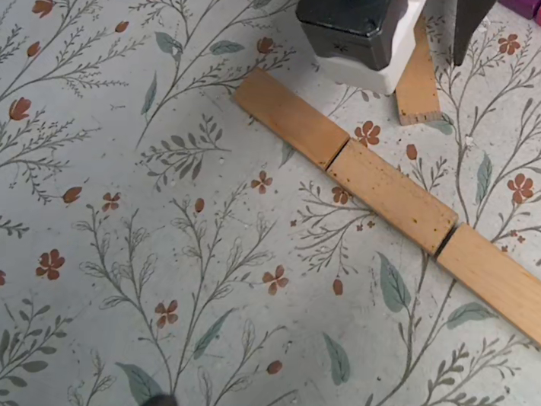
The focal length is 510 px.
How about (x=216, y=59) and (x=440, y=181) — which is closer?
(x=440, y=181)

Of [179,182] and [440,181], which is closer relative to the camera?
[440,181]

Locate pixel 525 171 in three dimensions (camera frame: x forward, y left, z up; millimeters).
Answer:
(266, -143, 15)

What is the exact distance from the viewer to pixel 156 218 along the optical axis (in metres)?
0.338

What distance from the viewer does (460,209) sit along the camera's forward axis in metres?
0.275

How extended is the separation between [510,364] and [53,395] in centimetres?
24.3

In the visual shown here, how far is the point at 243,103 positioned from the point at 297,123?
0.037 m

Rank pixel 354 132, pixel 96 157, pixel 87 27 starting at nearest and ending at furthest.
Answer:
pixel 354 132 < pixel 96 157 < pixel 87 27

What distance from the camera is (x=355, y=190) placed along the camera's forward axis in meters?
0.284

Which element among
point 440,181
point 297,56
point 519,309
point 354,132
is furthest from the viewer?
point 297,56

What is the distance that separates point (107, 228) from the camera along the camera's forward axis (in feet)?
1.137

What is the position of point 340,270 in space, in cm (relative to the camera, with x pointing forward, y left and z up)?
(29.1, -4.1, -3.4)

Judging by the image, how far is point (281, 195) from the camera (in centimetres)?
31.4

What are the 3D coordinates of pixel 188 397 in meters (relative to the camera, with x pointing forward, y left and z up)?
(0.306, 0.037, -0.092)

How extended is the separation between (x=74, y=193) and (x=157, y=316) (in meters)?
0.093

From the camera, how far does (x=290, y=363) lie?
0.290 meters

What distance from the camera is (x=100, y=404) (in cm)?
32.2

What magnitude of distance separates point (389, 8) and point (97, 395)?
0.252 meters

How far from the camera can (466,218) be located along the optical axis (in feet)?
0.893

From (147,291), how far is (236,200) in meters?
0.066

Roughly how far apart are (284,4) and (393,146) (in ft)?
0.406

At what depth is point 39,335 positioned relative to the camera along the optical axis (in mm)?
344
